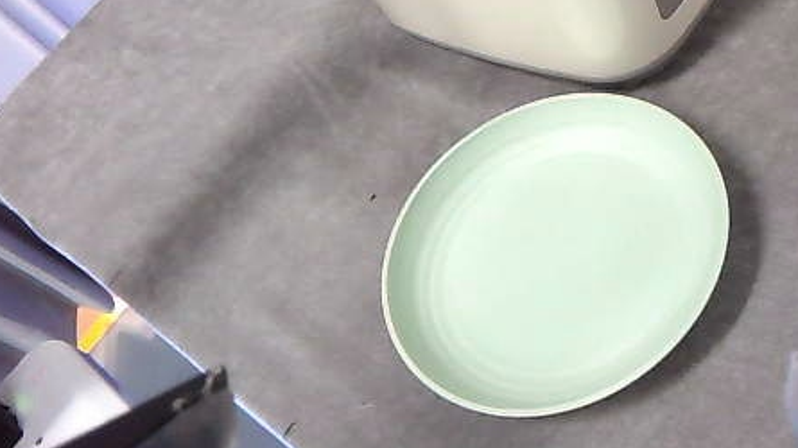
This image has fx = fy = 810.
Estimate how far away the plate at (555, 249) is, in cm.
43.9
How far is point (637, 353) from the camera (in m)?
0.401
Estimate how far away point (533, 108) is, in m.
0.495
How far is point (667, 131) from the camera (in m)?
0.451
